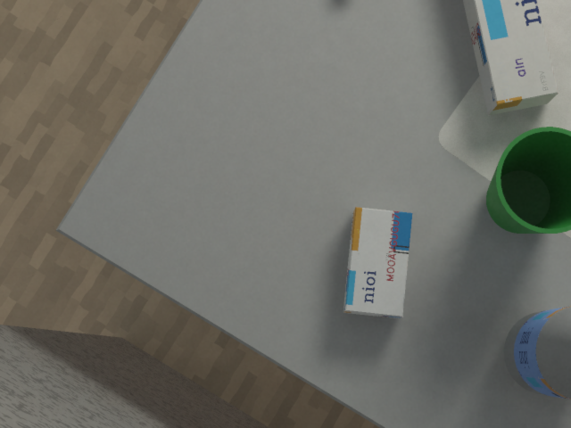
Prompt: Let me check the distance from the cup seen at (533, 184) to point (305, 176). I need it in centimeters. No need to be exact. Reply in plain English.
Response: The vector from the cup seen at (533, 184) to point (305, 176) has a length of 17 cm.

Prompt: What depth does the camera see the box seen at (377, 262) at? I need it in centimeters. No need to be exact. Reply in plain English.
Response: The camera sees the box seen at (377, 262) at a depth of 86 cm.

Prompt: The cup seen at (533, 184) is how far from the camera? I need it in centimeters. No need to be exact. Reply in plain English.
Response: The cup seen at (533, 184) lies at roughly 90 cm from the camera.

